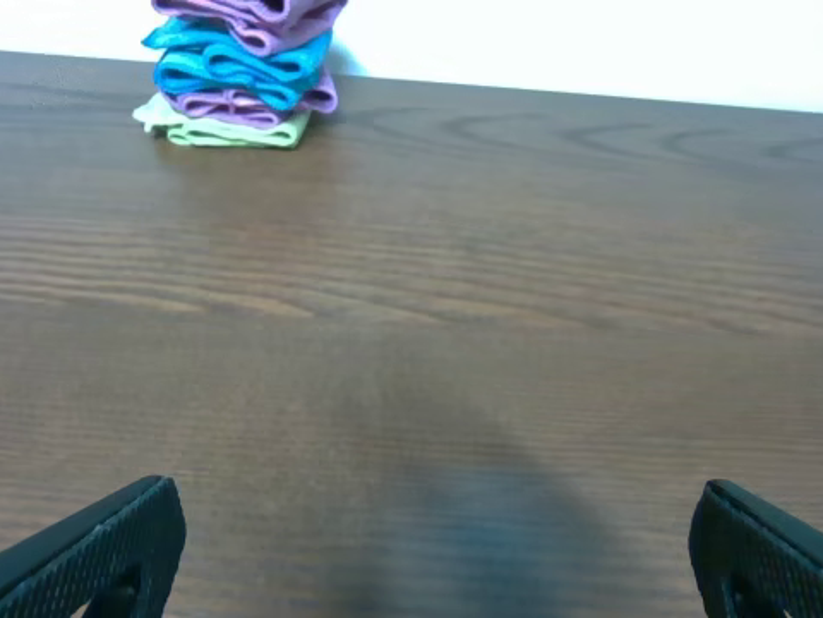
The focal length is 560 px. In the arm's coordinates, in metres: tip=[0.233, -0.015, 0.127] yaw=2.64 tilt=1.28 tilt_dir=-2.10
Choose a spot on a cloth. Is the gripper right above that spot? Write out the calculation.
Cloth: pixel (191, 131)
Spot straight below the gripper: below the picture
Error right in the picture ~ -0.180 m
Error up in the picture ~ 0.369 m
Picture right, in the arm's axes = (cos(yaw), sin(yaw)) = (cos(2.64), sin(2.64)) = (-0.877, 0.481)
Picture up, in the arm's axes = (-sin(yaw), cos(yaw)) = (-0.481, -0.877)
Move = error right * picture right + error up * picture up = -0.180 * (-0.877, 0.481) + 0.369 * (-0.481, -0.877) = (-0.020, -0.410) m
Goal = tip + move = (0.233, -0.015) + (-0.020, -0.410) = (0.213, -0.425) m
Length of the move = sqrt((-0.020)**2 + (-0.410)**2) = 0.410 m
Lined up (within 0.02 m)? 0.410 >= 0.02, so no
